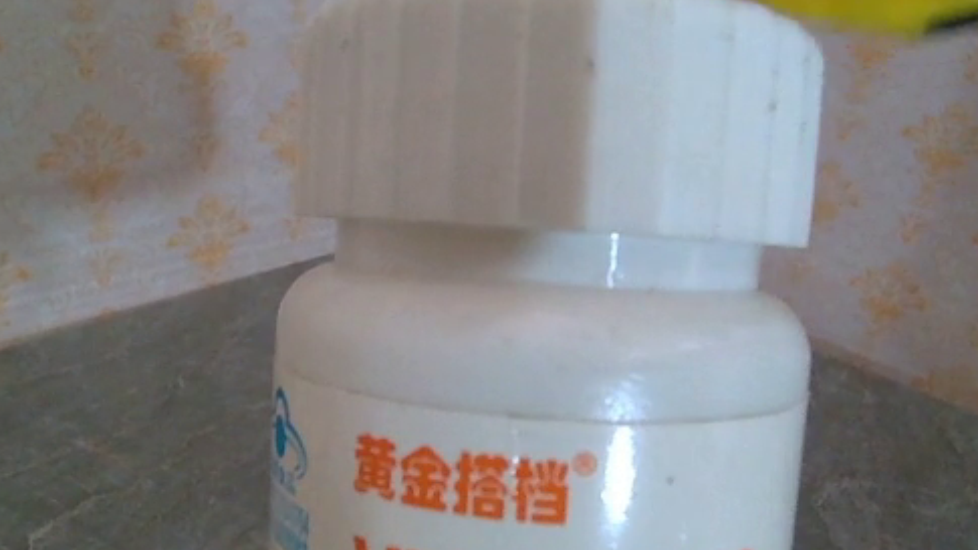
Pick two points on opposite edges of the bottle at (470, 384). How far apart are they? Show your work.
Real size ≈ 3.8 cm
Endpoints: (277, 376), (805, 399)
Size in pixels = √((805 - 277)² + (399 - 376)²) = 529 px
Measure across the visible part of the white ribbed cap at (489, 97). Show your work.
Real size ≈ 3.7 cm
Endpoints: (306, 86), (817, 117)
Size in pixels = √((817 - 306)² + (117 - 86)²) = 512 px
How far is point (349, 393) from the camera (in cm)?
5.1
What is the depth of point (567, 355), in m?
0.047
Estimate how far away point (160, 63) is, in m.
0.459
